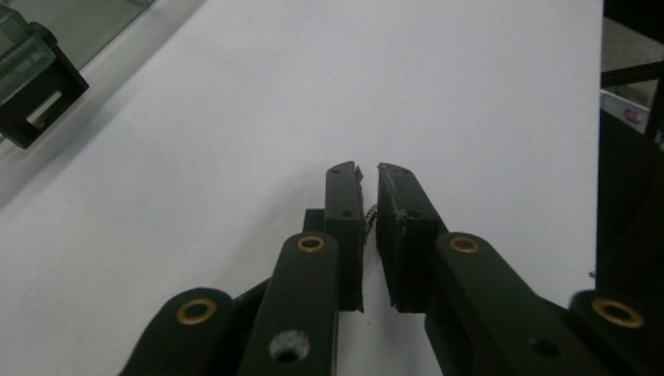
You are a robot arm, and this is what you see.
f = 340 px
<question>How much is the distance from pixel [146, 115] to pixel [99, 334]? Report lengths in mm.</question>
<answer>~71 millimetres</answer>
<question>From where this photo was taken, how far away is pixel [265, 132]? Report lengths in mm.</question>
<answer>~123 millimetres</answer>
<question>Please determine how far apart pixel [265, 132] and pixel [18, 210] are. Report lengths in mm.</question>
<answer>~77 millimetres</answer>
<question>So how far is pixel [370, 115] from pixel [282, 57]? Report lengths in mm.</question>
<answer>~44 millimetres</answer>
<question>Which is closer to where the photo was taken from, pixel [282, 57] or pixel [18, 210]?</question>
<answer>Pixel [18, 210]</answer>
<question>Give the depth of pixel [370, 115] relative to the camera. Report lengths in mm.</question>
<answer>~134 millimetres</answer>
